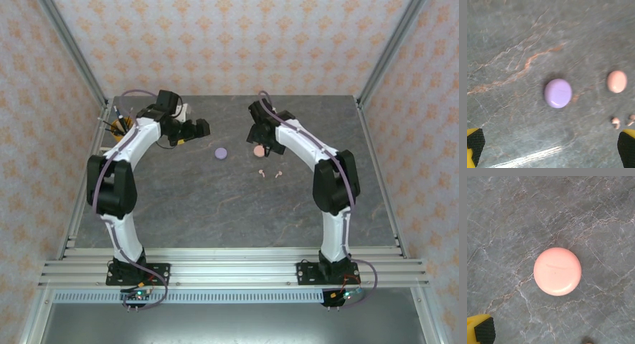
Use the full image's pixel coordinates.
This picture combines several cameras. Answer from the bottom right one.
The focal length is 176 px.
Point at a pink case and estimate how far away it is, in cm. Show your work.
Pixel: (557, 271)
Opposite edges: (533, 271), (581, 271)
Apparent size = 581 − 533 = 48 px
Real size ≈ 4.9 cm
Depth = focal length × real size / apparent size = 176 × 4.9 / 48 = 18.0 cm
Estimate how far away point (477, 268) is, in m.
0.20
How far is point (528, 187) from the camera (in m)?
0.20
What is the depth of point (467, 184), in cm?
20.5
